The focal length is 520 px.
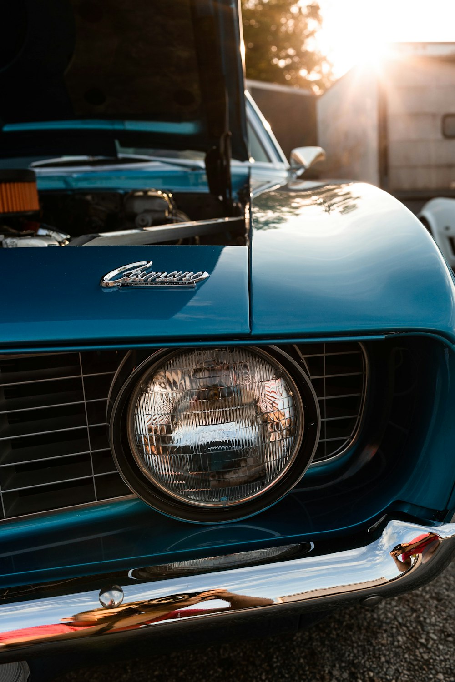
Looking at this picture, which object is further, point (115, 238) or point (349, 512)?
point (115, 238)

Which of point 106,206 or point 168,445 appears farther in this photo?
point 106,206

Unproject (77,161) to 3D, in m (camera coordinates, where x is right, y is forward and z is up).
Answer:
(-0.54, 1.88, 0.64)

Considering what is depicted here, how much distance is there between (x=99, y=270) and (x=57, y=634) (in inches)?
18.6

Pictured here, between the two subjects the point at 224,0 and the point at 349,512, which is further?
the point at 224,0

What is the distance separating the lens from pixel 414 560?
2.38ft

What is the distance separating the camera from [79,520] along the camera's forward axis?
775 mm

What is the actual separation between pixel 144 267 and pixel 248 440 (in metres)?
0.28

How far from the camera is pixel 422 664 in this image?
973 millimetres

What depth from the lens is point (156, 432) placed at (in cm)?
72

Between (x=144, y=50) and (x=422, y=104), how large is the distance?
4.72m

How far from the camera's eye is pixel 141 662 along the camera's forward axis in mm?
1008

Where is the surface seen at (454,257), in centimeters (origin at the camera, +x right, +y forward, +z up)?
(141, 326, 52)

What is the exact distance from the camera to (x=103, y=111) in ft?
4.95

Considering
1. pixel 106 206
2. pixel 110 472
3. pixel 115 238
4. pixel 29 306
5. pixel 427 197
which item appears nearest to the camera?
pixel 29 306

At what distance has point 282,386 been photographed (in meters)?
0.73

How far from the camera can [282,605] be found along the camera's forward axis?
2.25 ft

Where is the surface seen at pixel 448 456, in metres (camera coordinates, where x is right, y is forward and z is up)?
(0.31, 0.74, -0.16)

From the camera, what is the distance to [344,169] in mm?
6910

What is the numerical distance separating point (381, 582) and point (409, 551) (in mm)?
58

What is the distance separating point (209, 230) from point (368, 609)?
0.88 m

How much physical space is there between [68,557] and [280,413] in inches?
13.8

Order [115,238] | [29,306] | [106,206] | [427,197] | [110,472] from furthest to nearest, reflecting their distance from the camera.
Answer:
[427,197] → [106,206] → [115,238] → [110,472] → [29,306]
